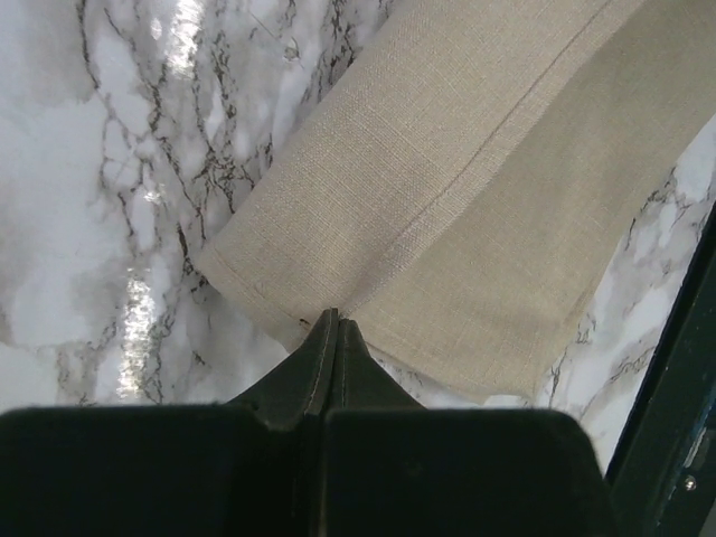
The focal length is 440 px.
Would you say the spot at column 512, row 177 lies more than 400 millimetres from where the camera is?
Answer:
Nope.
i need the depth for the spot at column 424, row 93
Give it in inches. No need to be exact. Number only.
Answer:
6
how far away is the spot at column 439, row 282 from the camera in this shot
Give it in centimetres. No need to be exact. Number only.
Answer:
21
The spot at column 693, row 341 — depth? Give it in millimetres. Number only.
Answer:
306
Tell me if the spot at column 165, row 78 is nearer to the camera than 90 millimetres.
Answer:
Nope.
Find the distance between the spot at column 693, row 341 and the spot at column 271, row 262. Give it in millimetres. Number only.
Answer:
308
